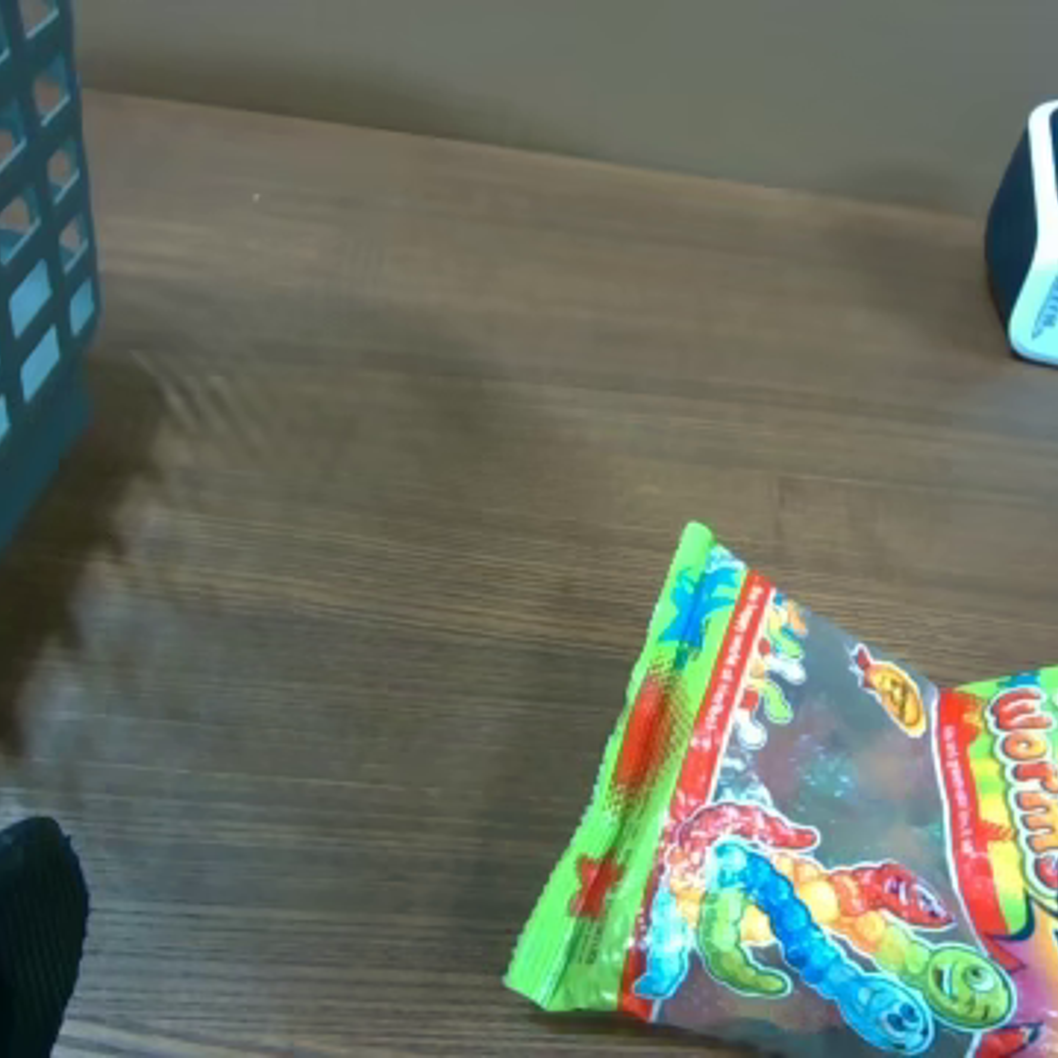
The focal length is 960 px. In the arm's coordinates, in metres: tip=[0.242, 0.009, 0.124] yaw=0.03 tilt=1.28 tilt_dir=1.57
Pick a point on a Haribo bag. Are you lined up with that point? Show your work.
Haribo bag: pixel (800, 897)
Where the gripper would land, going straight down: below the image
Gap right in the image ~ 0.062 m
Gap up in the image ~ 0.051 m
Image right, in the arm's axes = (cos(yaw), sin(yaw)) = (cos(0.03), sin(0.03)) = (1.000, 0.030)
Image up, in the arm's axes = (-sin(yaw), cos(yaw)) = (-0.030, 1.000)
Move = gap right * image right + gap up * image up = 0.062 * (1.000, 0.030) + 0.051 * (-0.030, 1.000) = (0.060, 0.053) m
Target = tip + move = (0.242, 0.009) + (0.060, 0.053) = (0.302, 0.062) m
Distance to move = sqrt(0.060**2 + 0.053**2) = 0.080 m
Lined up (within 0.02 m)? 0.080 >= 0.02, so no
